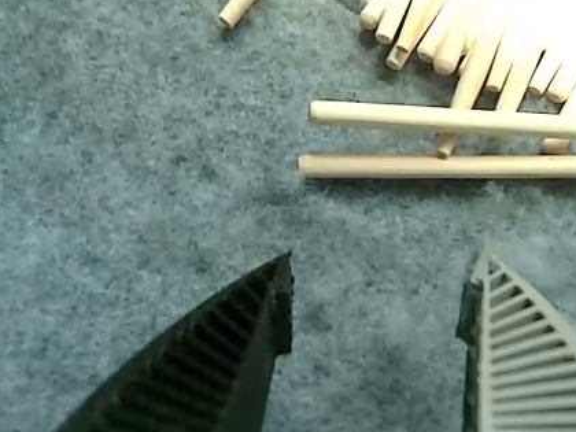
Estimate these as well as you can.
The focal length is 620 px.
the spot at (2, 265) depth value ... 20.8 cm
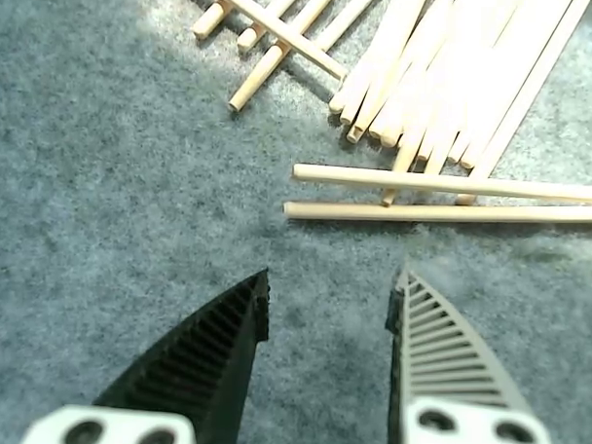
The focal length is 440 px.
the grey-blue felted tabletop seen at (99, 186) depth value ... 20.8 cm
